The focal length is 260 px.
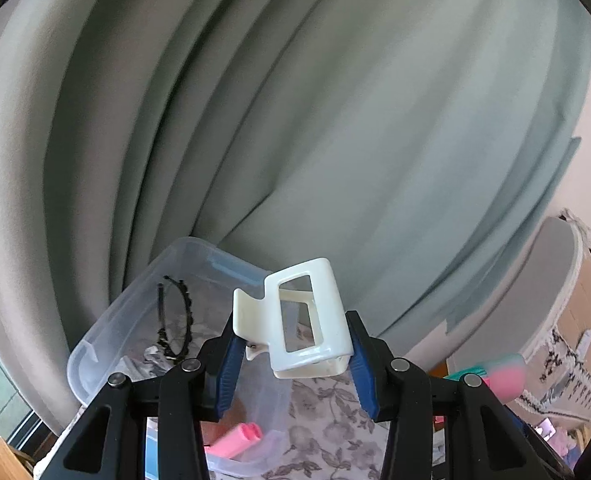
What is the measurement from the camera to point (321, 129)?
369 millimetres

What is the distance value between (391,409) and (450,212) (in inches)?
16.26

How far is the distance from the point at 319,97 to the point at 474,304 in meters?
0.49

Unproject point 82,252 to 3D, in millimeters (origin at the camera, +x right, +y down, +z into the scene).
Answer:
(-221, 10, 197)

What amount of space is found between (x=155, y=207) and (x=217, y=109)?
0.559 feet

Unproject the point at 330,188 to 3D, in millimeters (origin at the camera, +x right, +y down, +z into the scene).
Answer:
(54, -79, 384)

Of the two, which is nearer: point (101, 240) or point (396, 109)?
point (101, 240)

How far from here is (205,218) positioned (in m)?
0.46

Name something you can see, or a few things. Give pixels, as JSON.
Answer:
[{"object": "clear plastic container", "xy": [128, 323]}, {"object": "black headband", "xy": [169, 319]}]

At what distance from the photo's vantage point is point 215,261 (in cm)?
39.7

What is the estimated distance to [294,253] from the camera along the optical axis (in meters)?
0.46

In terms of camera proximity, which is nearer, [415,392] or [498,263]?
[415,392]

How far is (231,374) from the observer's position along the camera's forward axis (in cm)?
7.8

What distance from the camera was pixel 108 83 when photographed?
0.417 ft

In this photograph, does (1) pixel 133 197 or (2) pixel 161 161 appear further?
(2) pixel 161 161

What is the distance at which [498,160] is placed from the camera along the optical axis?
320 mm

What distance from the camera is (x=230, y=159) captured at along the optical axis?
40.5 cm

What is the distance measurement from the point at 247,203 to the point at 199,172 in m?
0.10
